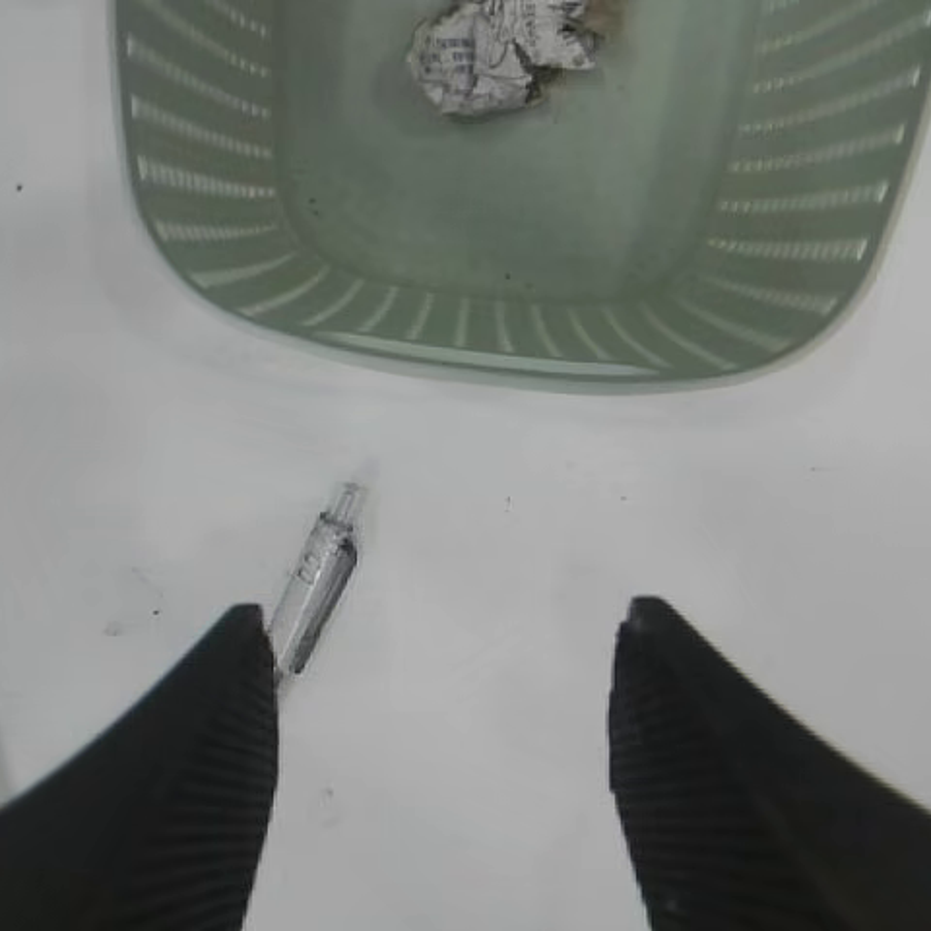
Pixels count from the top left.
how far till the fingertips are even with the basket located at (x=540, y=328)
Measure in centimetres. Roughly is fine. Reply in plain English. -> Approx. 12 cm.
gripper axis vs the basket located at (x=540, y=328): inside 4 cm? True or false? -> true
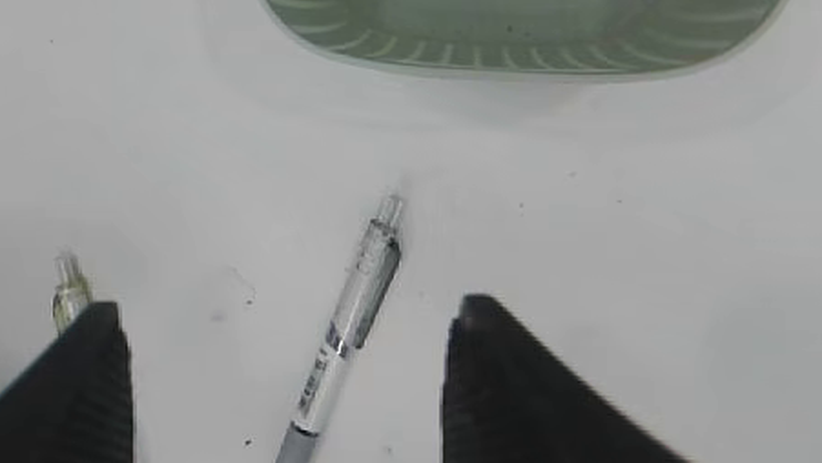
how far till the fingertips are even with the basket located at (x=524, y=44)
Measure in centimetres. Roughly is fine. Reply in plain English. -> Approx. 21 cm.
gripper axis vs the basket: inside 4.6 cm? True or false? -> false
